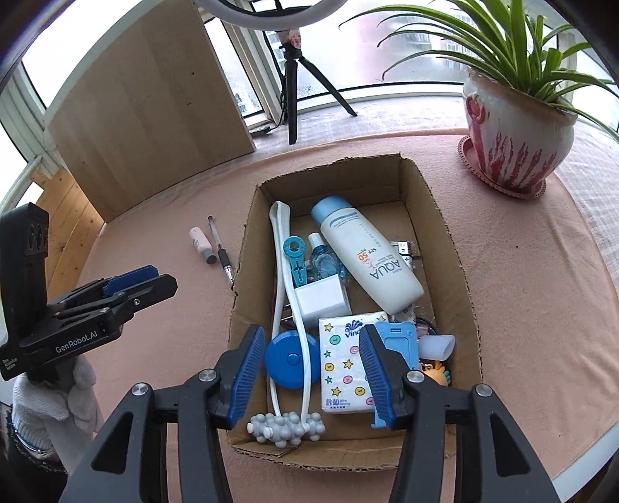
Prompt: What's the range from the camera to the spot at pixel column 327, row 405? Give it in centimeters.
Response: 15.0 centimeters

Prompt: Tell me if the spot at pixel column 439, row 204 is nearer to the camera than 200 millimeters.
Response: no

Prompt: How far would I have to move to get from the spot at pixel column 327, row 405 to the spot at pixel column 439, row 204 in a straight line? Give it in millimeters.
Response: 246 millimeters

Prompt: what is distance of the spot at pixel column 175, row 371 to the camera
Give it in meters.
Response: 0.234 meters

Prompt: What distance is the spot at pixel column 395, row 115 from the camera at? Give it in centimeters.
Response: 37.5 centimeters

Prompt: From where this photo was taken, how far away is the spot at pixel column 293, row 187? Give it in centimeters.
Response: 25.4 centimeters

